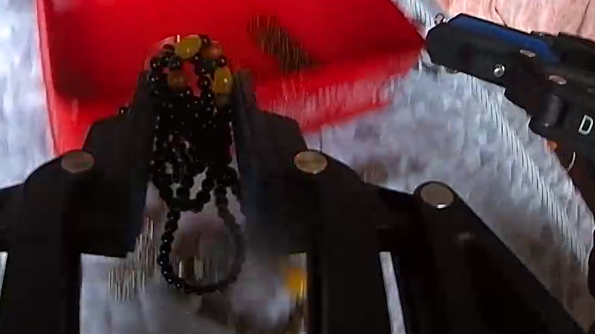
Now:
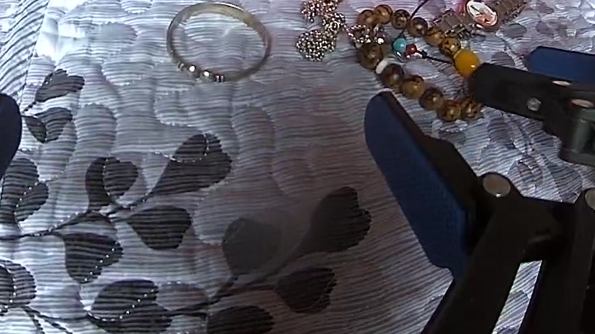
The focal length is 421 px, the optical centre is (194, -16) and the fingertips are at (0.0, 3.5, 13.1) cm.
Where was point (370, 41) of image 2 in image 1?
[184, 278]
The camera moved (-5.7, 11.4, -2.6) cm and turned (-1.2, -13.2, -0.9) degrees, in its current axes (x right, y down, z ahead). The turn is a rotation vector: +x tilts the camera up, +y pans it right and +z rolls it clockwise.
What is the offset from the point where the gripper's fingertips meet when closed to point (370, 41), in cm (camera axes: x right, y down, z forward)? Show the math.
Match in image 1: (184, 278)
Lens distortion: too large to triangulate
Depth by eye: about 20.2 cm
Right of the camera: about 9.1 cm
Down from the camera: about 3.0 cm
Offset = (right, down, depth) - fingertips = (9.1, 3.0, 20.2) - (0.0, 3.5, 13.1) = (9.1, -0.5, 7.1) cm
Would closing now pinch that exact spot? no
